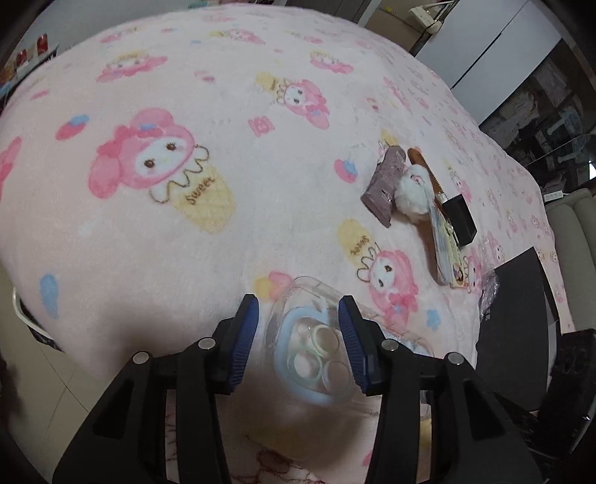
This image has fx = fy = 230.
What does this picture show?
It shows a robot gripper above a clear plastic item on a pink cartoon-print cloth, with a few small objects lying nearby.
What's the length of the vector from the brown tube at (385, 185) to the pink blanket at (223, 185) in millimeters? A rough figure will do. Digits only.
172
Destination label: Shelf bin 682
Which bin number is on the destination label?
The destination label says bin 682.
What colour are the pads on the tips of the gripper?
The pads on the gripper tips are dark blue.
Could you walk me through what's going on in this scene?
A black two-fingered gripper reaches over a surface covered with a soft, pale pink cloth printed with cartoon characters and ice cream cones. A clear plastic item with a light blue part sits between its fingers, and a small cluster of objects lies further back. Part of a tiled floor and some furniture can be seen around the edges.
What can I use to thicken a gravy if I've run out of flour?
Cornstarch mixed with cold water.
